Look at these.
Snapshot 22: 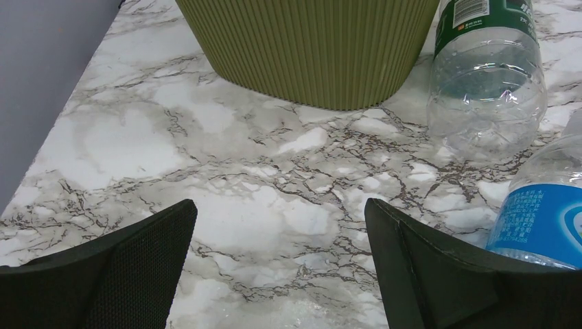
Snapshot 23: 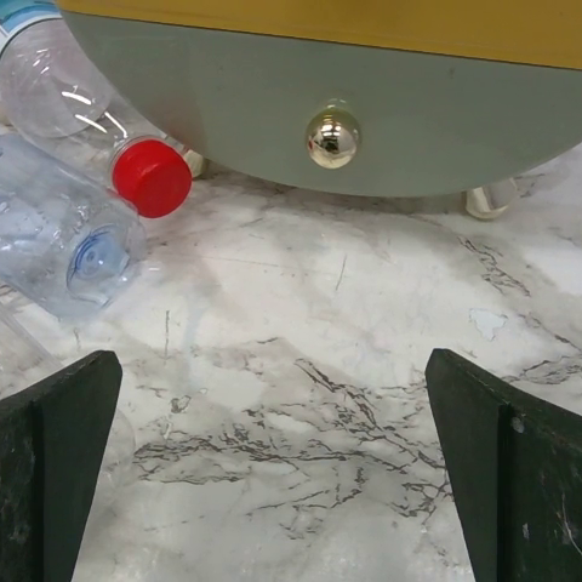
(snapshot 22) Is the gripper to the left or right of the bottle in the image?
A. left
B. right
A
